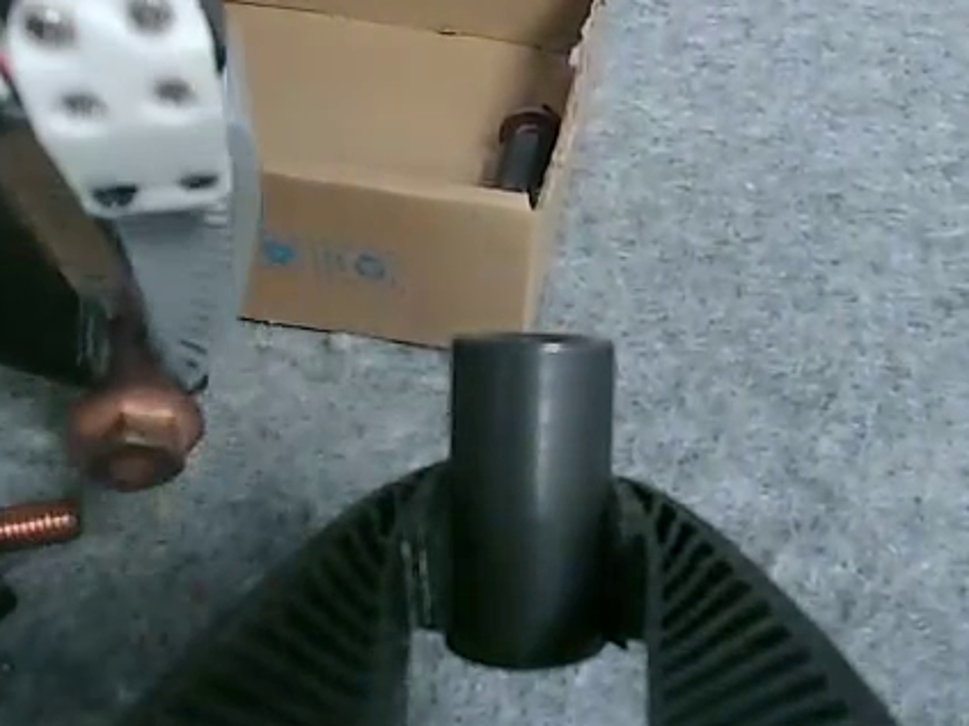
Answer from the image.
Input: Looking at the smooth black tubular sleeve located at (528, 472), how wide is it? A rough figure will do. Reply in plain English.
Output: My estimate is 2 centimeters.
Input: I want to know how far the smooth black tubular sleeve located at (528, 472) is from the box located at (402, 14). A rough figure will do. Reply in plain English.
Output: My estimate is 28 centimeters.
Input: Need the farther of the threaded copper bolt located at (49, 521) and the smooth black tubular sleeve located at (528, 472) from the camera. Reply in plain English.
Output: That's the threaded copper bolt.
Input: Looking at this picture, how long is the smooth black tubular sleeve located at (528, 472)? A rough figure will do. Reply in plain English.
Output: Best guess, 4 centimeters.
